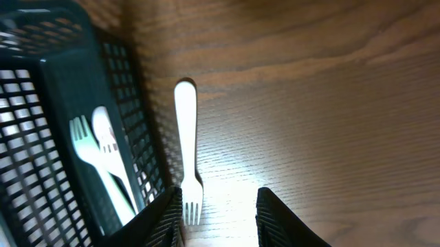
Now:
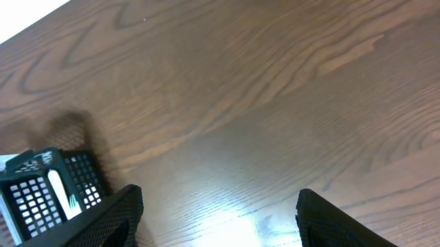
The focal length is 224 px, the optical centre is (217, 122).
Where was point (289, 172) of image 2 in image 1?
out of view
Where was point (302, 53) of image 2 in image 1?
out of view
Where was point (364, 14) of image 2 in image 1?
out of view
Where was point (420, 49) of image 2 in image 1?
out of view
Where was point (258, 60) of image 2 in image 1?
out of view
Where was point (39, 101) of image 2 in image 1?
out of view
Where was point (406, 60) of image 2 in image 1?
out of view
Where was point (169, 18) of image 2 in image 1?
out of view
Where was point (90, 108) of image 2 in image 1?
out of view
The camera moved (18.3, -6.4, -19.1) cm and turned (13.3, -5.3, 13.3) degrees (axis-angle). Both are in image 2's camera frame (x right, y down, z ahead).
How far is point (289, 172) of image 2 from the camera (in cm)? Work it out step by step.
In image 1: out of view, so can't triangulate
Depth ≈ 38.5 cm
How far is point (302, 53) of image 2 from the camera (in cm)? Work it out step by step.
In image 1: out of view, so can't triangulate
Depth ≈ 37.7 cm
